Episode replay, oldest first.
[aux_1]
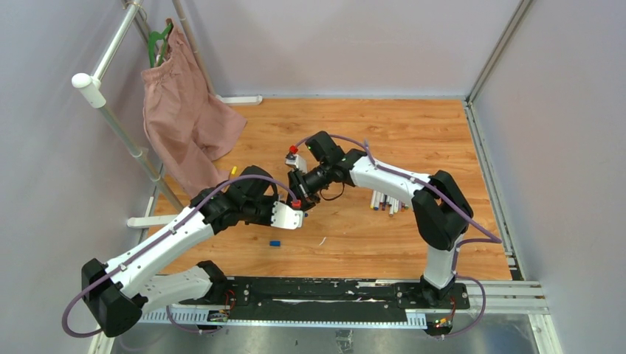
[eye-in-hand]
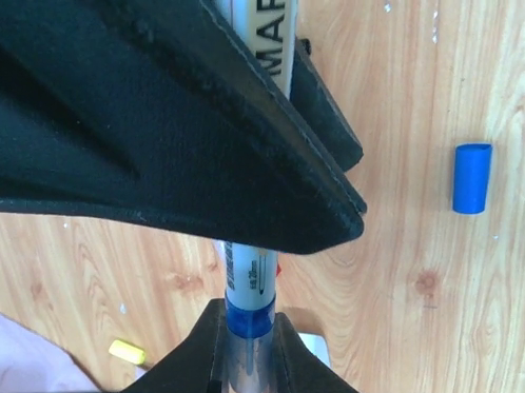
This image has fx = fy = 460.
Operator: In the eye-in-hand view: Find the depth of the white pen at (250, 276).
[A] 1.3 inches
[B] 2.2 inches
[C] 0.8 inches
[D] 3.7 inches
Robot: [D]
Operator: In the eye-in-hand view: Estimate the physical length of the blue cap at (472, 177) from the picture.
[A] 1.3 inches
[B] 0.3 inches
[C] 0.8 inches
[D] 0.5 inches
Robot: [A]
